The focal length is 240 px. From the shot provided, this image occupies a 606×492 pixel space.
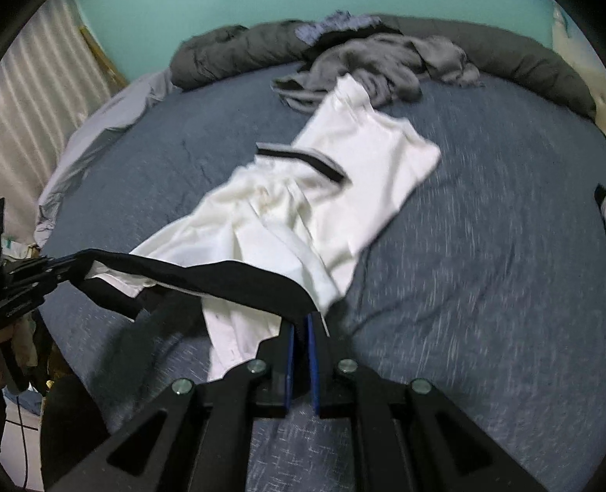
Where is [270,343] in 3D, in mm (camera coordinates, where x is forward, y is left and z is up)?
(96, 14, -42)

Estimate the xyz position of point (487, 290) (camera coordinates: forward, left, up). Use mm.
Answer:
(188, -189, -42)

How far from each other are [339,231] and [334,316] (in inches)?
3.61

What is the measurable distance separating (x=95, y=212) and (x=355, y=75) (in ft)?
2.376

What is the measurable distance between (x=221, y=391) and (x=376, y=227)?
0.737 ft

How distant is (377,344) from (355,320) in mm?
31

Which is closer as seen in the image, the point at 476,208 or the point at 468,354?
the point at 468,354

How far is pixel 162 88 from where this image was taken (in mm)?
917

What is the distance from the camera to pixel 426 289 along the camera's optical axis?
0.210 metres

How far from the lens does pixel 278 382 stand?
73 mm

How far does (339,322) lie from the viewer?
21.5cm

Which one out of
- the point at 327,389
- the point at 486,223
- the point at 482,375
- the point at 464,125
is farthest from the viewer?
the point at 464,125

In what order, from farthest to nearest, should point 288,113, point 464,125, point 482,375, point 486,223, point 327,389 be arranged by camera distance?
point 288,113 > point 464,125 > point 486,223 > point 482,375 > point 327,389

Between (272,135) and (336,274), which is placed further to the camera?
(272,135)

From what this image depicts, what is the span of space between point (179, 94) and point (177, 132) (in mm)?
551

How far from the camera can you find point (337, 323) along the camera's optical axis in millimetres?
215

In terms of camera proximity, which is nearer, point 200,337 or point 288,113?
point 200,337

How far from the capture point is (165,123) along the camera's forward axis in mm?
656

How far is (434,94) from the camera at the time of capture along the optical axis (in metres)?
0.417

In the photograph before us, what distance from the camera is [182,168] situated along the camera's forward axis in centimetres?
42.9

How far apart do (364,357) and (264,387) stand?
145mm

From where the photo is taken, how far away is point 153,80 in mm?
866

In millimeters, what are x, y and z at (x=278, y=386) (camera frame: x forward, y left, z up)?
(70, 8, -47)
